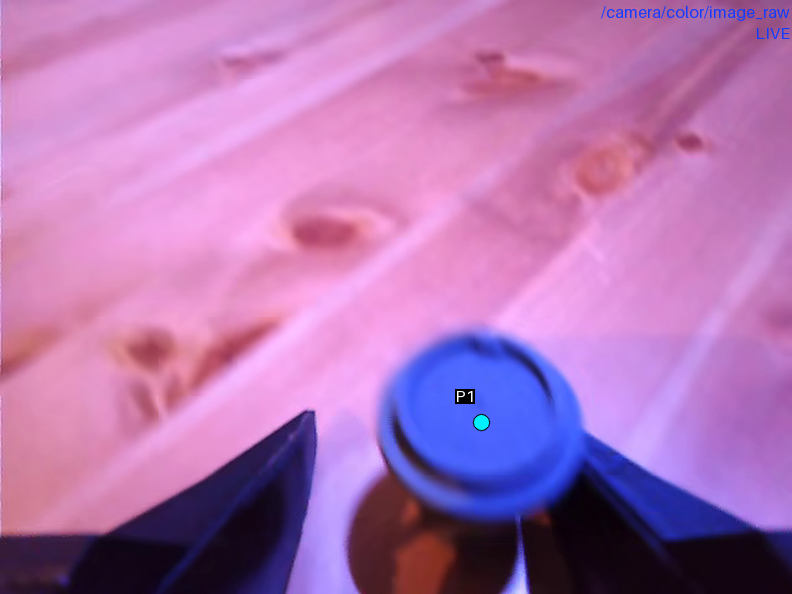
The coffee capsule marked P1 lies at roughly nine centimetres from the camera.
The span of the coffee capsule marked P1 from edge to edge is three centimetres.
